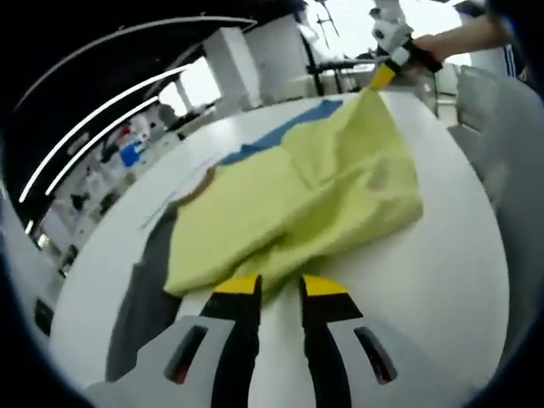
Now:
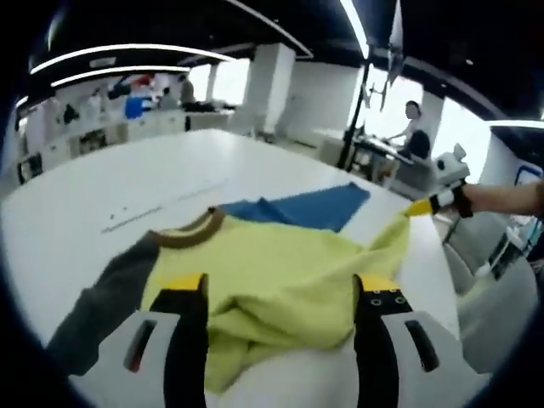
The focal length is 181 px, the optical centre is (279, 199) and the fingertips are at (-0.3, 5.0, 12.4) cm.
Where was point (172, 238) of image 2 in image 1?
[183, 198]
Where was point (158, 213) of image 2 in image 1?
[174, 195]
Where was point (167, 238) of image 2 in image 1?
[180, 200]
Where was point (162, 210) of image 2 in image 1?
[176, 193]
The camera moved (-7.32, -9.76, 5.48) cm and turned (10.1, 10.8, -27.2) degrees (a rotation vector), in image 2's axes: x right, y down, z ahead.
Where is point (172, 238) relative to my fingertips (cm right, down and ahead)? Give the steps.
Same point in image 1: (183, 198)
Lens distortion: too large to triangulate
Depth by eye ≈ 20.7 cm
Right of the camera ≈ -14.1 cm
Down from the camera ≈ 5.2 cm
From the fingertips = (right, down, depth) - fingertips = (-14.1, 5.2, 20.7) - (-0.3, 5.0, 12.4) = (-13.8, 0.2, 8.3) cm
Between the fingers? no
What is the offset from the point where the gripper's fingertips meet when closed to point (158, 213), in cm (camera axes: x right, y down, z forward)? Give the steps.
Same point in image 1: (174, 195)
Lens distortion: too large to triangulate
Depth by eye ≈ 26.1 cm
Right of the camera ≈ -20.8 cm
Down from the camera ≈ 2.5 cm
From the fingertips = (right, down, depth) - fingertips = (-20.8, 2.5, 26.1) - (-0.3, 5.0, 12.4) = (-20.5, -2.5, 13.7) cm
Between the fingers? no
